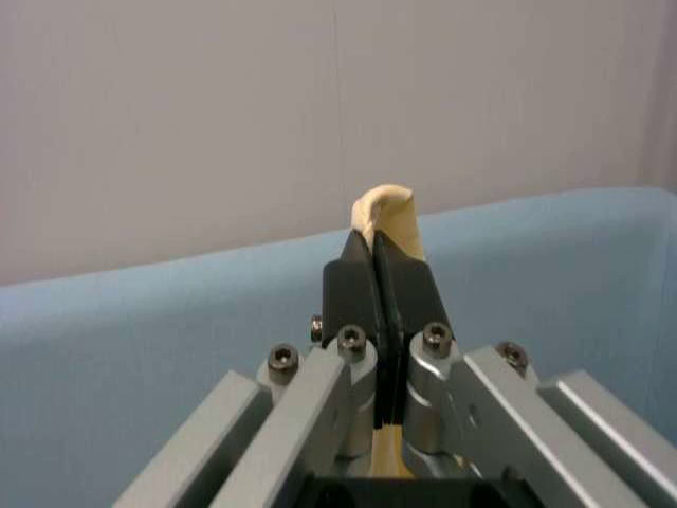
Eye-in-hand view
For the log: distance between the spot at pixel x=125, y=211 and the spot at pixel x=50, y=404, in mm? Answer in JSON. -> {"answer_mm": 245}
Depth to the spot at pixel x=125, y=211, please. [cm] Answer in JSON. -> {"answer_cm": 57.9}
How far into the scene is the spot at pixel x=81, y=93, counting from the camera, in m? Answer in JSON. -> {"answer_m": 0.522}
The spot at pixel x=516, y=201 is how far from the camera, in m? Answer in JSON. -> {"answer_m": 0.660}
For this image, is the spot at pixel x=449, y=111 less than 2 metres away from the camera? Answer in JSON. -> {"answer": true}
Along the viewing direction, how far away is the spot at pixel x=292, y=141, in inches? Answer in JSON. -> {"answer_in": 24.1}
